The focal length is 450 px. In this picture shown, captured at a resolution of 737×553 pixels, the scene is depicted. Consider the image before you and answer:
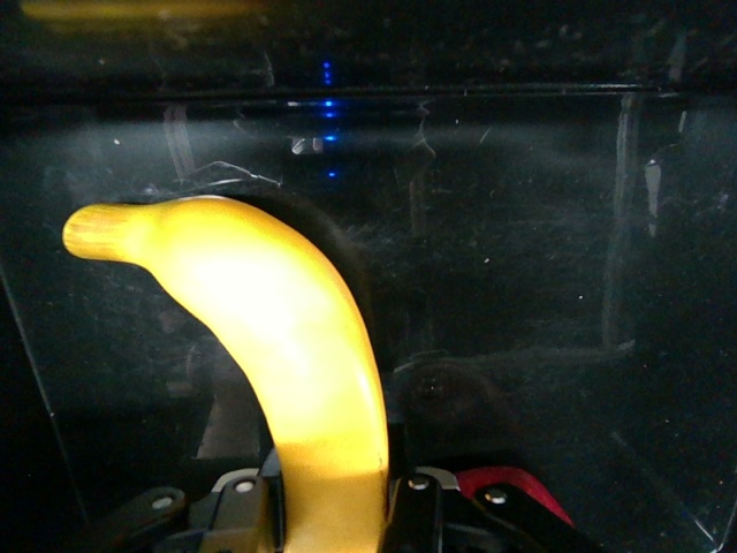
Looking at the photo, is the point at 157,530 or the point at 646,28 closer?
the point at 157,530

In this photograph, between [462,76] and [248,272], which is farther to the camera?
[462,76]

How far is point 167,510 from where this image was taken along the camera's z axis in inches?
4.16

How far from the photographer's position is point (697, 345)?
0.179 m

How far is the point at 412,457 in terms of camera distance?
19.1 cm

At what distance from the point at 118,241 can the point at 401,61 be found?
0.100 meters

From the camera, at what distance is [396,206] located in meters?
0.152

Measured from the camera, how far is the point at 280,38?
0.133 meters

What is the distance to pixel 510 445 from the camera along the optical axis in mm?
191

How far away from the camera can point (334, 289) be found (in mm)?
123

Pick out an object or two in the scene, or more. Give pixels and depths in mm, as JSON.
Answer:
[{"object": "yellow banana", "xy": [287, 333], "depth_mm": 116}, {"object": "box floor", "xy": [517, 232], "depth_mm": 158}]

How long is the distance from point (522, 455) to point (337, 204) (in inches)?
5.31

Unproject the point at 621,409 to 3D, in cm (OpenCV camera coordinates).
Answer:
(10.6, 5.4, 18.8)

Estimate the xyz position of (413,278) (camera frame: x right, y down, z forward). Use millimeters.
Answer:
(15, -1, 162)

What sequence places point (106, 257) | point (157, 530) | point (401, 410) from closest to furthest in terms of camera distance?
point (157, 530) → point (106, 257) → point (401, 410)

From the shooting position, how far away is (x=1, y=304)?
15.5cm

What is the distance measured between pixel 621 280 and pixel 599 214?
0.028 m

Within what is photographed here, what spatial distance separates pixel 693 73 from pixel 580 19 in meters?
0.042
